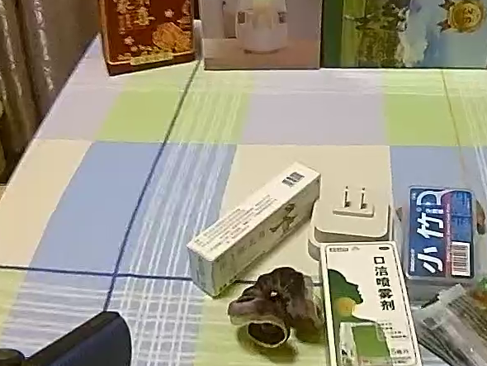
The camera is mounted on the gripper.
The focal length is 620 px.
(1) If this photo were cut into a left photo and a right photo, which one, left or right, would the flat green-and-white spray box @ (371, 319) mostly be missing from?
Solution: left
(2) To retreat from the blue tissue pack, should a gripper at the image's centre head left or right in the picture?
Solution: left
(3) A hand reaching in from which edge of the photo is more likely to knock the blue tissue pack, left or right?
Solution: right
